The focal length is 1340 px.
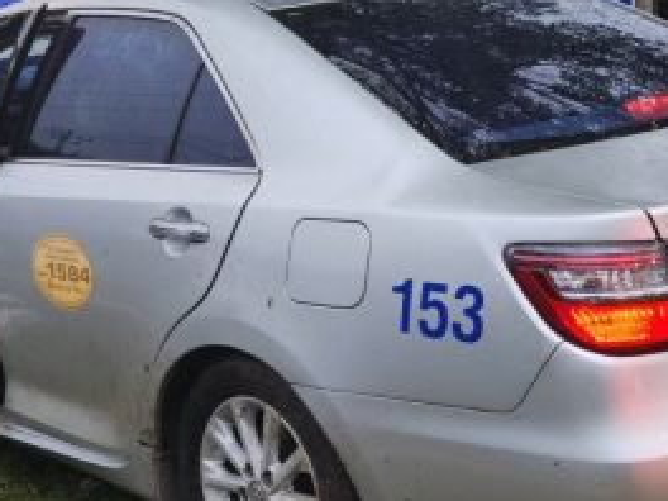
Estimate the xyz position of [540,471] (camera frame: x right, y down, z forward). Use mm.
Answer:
(369, 395, 2388)

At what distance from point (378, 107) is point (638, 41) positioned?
3.18 ft

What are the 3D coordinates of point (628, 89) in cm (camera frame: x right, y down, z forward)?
(69, -37, 308)

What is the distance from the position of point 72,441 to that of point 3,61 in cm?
121

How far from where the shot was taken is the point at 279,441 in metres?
2.95

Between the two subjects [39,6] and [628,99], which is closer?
[628,99]

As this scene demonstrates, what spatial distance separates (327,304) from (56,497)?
1621 mm

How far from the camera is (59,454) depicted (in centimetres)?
361

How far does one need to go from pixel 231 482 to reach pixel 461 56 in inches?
44.1

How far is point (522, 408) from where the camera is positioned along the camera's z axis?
2.40 m

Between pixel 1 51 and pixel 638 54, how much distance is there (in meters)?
1.94

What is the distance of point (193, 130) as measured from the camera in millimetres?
3228

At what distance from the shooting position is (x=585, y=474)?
7.64 ft

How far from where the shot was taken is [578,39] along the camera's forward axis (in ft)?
11.1

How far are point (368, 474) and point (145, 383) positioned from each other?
2.50 ft

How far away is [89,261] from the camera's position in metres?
3.36

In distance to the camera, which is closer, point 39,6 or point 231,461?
point 231,461

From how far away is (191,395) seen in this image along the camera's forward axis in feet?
10.3

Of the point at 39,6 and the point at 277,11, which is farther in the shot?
the point at 39,6

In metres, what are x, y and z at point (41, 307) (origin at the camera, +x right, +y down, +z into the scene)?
(-0.76, 0.15, 3.55)

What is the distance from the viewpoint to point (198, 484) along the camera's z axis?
318 cm
